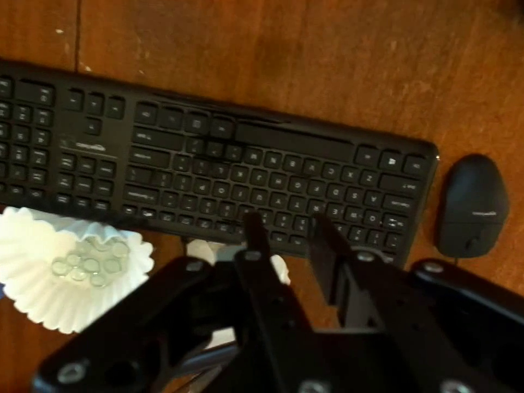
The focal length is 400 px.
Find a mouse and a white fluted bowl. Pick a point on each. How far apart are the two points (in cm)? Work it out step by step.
Mouse: at (471, 204), depth ≈ 38.2 cm
White fluted bowl: at (78, 268), depth ≈ 43.5 cm
Offset across the image ≈ 39.8 cm
Depth offset = 43.5 - 38.2 = 5.3 cm
Distance = sqrt(offset across the image^2 + depth offset^2) = sqrt(39.8^2 + 5.3^2) = 40.2 cm
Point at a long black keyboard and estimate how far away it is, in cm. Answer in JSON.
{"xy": [197, 158], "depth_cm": 38.1}
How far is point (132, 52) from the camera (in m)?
0.369
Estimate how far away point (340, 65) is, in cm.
36.9
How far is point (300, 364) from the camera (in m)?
0.074
